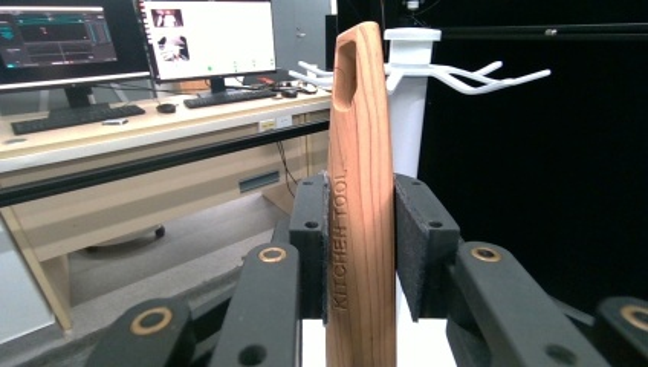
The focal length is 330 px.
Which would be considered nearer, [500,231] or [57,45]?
[500,231]

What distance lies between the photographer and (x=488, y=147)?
1.172 metres

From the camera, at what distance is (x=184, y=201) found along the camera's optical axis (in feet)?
4.828

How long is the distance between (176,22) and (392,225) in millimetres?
1760

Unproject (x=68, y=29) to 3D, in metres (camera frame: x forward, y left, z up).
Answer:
(1.333, 1.038, 0.623)

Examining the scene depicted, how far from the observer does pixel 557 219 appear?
1.052m

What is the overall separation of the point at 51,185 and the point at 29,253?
0.510 meters

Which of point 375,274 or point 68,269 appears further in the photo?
point 68,269

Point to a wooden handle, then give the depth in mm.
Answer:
[359, 190], 92 mm

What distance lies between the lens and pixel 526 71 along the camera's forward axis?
1002 mm

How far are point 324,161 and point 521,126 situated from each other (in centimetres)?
102.7

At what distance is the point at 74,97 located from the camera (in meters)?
1.504

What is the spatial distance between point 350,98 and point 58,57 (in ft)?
5.683

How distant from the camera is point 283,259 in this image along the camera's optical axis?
6.8cm

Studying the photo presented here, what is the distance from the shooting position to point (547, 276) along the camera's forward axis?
44.36 inches

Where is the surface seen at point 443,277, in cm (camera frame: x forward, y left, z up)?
(7.6, -2.7, -2.2)

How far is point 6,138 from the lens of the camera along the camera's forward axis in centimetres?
116.0

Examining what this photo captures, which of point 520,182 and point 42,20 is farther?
point 42,20
